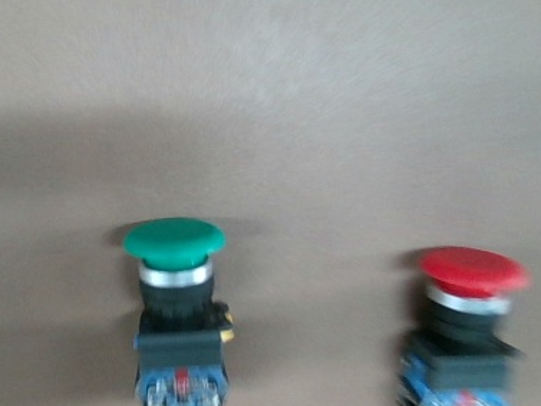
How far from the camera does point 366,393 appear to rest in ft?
0.829

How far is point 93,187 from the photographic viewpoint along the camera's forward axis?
216mm

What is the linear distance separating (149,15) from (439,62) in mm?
114

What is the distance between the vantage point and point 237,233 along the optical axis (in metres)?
0.229

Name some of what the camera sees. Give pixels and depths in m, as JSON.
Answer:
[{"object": "green button", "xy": [174, 326], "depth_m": 0.209}]

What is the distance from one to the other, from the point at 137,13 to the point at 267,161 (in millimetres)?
75

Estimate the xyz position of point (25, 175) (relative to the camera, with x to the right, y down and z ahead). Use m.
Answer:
(-0.097, -0.011, 0.210)

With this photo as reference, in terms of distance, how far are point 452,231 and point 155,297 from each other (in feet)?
0.422

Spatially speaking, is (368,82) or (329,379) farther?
(329,379)

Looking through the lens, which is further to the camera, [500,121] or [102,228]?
[500,121]

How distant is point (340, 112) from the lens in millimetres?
228

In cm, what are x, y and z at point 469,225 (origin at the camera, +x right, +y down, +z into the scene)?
(8.4, 1.0, 24.6)

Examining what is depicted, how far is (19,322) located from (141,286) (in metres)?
0.059

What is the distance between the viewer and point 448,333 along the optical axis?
22.9 cm

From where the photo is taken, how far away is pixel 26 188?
21.1 centimetres

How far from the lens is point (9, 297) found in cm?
21.7

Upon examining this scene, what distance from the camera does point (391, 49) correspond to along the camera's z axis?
0.743ft

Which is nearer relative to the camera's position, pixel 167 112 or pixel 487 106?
pixel 167 112
